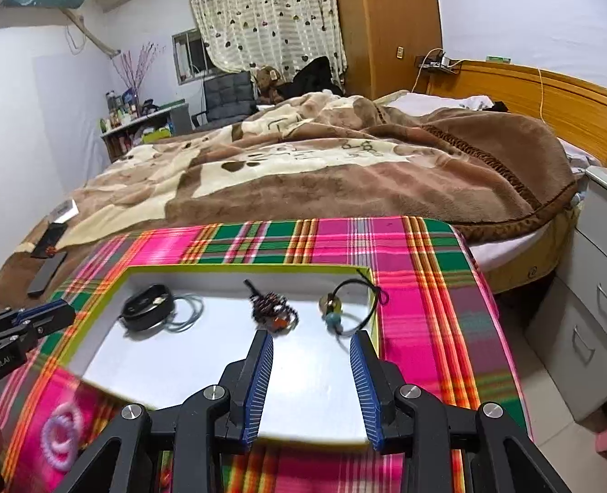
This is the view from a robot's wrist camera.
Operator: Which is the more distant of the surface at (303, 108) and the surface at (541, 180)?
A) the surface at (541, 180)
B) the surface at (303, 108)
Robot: B
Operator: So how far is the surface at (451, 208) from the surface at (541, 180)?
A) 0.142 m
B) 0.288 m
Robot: B
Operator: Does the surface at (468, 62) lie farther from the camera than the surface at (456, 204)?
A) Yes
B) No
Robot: A
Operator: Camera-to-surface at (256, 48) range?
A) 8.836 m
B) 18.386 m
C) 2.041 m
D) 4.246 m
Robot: C
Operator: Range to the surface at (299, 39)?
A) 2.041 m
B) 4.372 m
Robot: A
